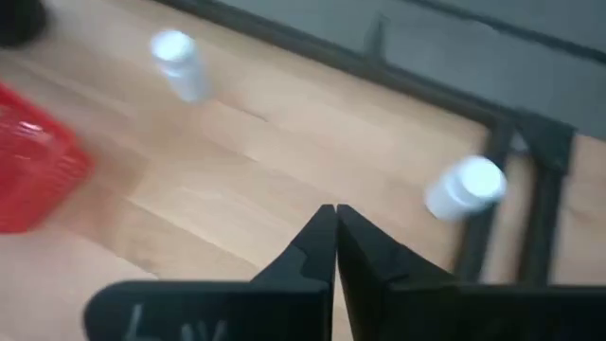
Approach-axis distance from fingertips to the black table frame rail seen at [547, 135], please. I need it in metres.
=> 0.215 metres.
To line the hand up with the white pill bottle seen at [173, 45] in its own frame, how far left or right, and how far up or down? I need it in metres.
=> 0.135 metres to the left, then 0.064 metres up.
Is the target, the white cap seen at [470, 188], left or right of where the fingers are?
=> Right.
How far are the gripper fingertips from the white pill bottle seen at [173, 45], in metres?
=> 0.268 metres.
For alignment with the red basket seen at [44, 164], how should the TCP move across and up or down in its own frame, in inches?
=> 9.2 inches to the left, then 1.3 inches down.
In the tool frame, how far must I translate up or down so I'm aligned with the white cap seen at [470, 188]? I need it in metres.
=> 0.044 metres down.
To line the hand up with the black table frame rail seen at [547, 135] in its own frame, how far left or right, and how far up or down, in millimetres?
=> 245 millimetres to the right, then 23 millimetres down.
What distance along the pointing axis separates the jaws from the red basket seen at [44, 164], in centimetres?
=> 15.2 centimetres.
